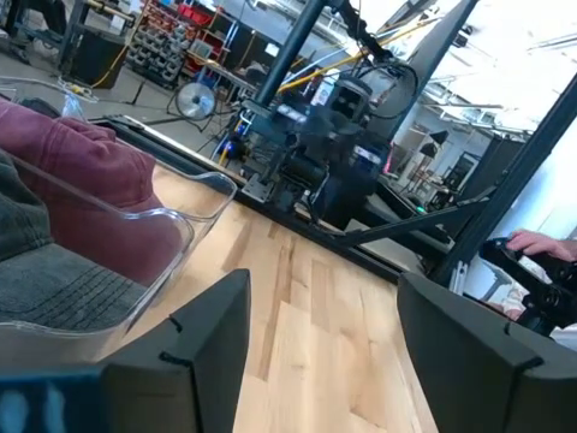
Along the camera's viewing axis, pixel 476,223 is 66.2cm out.
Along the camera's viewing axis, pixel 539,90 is 330.9cm out.
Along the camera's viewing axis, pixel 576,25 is 308.8cm out.
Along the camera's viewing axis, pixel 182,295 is 33.5cm out.
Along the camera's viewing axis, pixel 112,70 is 323.2cm out.
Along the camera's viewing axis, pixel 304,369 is 33.1cm out.
